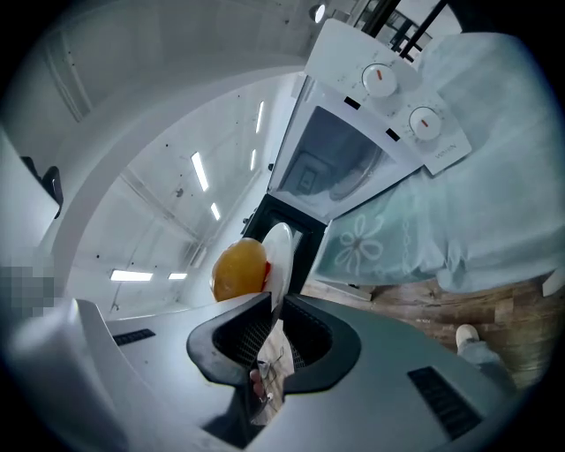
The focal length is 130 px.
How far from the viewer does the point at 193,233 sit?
4.214 meters

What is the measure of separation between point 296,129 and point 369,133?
126mm

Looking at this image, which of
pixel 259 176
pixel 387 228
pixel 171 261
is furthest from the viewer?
pixel 259 176

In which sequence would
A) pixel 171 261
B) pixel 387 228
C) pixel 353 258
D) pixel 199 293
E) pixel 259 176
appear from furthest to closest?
pixel 259 176 → pixel 199 293 → pixel 171 261 → pixel 353 258 → pixel 387 228

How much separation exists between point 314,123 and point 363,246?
0.259m

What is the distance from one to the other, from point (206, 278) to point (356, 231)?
573.4 centimetres

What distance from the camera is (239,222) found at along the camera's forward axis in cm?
531.9

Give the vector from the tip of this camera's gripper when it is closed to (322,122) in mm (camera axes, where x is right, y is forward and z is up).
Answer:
(76, 76, 229)

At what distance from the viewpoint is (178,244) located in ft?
12.054

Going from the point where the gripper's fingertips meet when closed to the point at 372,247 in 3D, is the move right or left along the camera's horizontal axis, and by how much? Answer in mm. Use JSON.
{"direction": "right", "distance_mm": 187}

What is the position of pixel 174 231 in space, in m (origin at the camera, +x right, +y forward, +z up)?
(-3.142, 3.290, -0.120)

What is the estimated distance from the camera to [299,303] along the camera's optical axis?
87 millimetres

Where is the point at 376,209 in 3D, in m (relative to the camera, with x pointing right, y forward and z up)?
(0.212, 0.260, 0.040)

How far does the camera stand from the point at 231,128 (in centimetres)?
328.7

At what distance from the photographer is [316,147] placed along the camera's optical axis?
9.20 inches

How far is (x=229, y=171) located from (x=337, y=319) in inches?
199.82

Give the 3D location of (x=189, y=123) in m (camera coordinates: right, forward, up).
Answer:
(-2.045, 2.144, 2.323)

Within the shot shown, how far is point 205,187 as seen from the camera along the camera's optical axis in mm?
3088

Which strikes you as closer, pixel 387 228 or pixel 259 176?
pixel 387 228

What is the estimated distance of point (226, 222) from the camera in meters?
5.328

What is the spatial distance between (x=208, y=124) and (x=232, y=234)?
12.630 feet

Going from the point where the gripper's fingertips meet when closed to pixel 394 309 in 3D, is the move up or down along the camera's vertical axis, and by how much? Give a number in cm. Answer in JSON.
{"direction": "down", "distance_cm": 46.2}

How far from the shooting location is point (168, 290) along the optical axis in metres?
3.709

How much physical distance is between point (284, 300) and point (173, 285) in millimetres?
6021

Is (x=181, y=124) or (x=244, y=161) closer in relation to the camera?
(x=181, y=124)

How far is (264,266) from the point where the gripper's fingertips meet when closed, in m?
0.039
